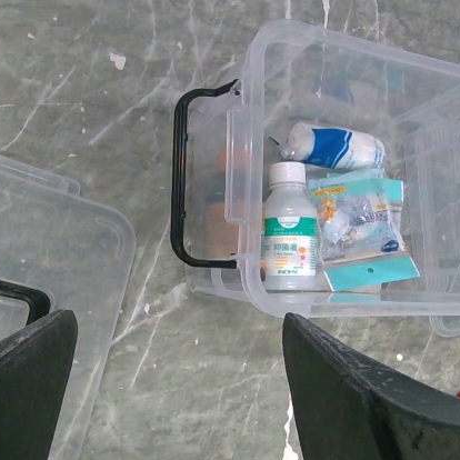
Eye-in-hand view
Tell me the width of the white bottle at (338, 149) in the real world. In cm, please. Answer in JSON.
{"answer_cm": 3.3}
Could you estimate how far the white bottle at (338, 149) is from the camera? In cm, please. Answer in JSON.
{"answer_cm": 35.4}
